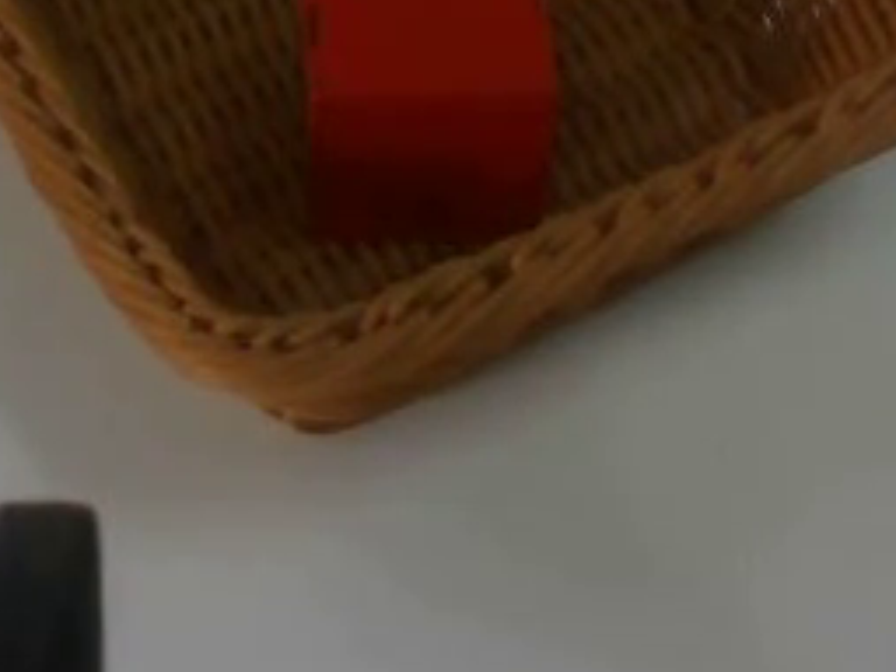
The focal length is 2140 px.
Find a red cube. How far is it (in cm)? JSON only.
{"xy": [428, 8], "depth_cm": 43.5}
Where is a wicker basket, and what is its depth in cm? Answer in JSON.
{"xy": [785, 1], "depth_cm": 47.6}
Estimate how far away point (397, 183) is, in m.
0.443
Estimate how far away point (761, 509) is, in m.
0.429
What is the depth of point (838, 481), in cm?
43.2
